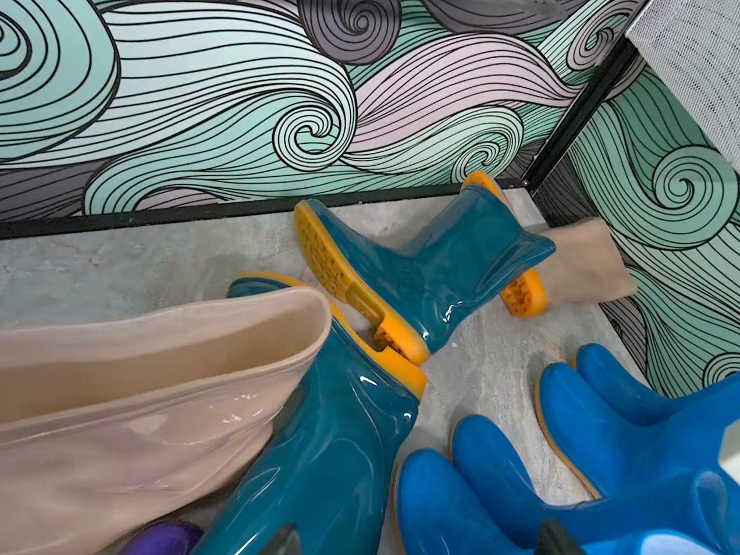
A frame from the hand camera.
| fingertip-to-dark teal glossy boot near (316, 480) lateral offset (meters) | left 0.092 |
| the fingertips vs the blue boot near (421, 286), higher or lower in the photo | lower |
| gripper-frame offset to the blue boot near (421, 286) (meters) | right 0.002; down 0.110; forward 0.389 |
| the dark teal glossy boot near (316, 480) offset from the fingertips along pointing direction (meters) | 0.186 |
